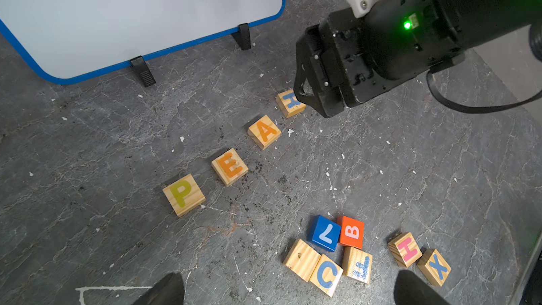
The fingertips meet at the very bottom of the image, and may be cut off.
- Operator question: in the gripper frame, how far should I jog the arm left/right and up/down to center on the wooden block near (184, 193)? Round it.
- left 11 cm and down 4 cm
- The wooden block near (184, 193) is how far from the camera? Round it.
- 23 cm
